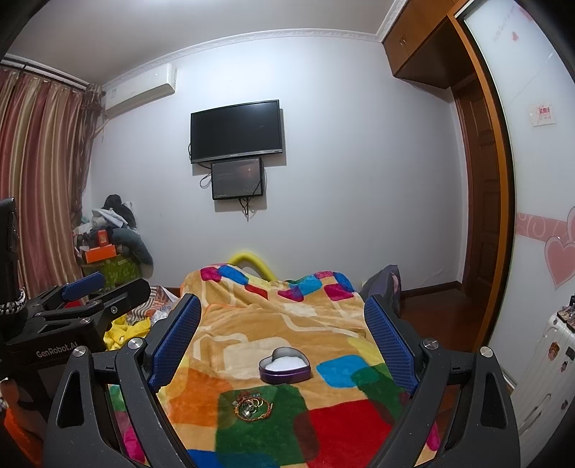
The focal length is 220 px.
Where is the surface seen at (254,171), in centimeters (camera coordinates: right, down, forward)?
(-18.1, -48.2, 156.9)

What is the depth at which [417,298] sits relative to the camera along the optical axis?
1729 millimetres

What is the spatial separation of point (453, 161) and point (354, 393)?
86.16 inches

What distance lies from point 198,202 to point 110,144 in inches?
49.64

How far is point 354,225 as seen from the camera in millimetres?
1674

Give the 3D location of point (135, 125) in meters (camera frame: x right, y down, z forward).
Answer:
(-1.384, -1.075, 1.599)

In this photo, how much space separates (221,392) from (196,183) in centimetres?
162.6

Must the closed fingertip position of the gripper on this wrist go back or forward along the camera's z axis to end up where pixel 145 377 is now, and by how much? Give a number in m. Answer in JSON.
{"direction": "back", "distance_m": 0.066}

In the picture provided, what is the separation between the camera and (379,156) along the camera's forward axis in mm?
1572

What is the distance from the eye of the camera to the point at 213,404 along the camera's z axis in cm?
28.4

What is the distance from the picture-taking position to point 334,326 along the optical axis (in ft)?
2.282

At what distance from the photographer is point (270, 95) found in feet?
5.017

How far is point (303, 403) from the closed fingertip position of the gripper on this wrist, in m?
0.297

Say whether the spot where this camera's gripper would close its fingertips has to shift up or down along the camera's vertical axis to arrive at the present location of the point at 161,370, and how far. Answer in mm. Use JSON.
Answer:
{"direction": "down", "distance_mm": 21}

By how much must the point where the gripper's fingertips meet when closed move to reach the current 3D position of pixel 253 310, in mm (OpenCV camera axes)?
(-80, 179, 510)

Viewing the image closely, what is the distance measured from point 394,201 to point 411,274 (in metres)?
0.684

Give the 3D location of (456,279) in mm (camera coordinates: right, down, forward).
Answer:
(1832, 428, 1720)

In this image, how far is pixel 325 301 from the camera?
875 mm

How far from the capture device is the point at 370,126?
60.36 inches

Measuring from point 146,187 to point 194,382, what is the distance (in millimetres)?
1850

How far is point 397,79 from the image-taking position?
1.430m

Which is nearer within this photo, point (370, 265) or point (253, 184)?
point (253, 184)

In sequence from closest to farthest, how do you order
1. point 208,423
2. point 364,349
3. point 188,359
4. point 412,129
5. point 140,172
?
point 208,423 → point 188,359 → point 364,349 → point 412,129 → point 140,172

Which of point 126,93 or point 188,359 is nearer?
point 188,359

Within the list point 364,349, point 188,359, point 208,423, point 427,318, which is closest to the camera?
point 208,423

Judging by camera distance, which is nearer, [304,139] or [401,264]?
[304,139]

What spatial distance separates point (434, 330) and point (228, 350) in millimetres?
1514
